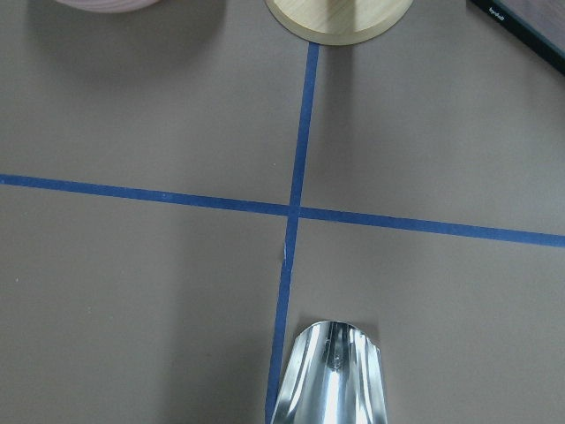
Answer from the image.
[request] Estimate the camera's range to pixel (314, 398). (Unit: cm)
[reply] 34.0cm.
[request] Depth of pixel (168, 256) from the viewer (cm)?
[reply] 38.0cm.
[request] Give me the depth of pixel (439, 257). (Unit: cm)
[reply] 35.9cm.
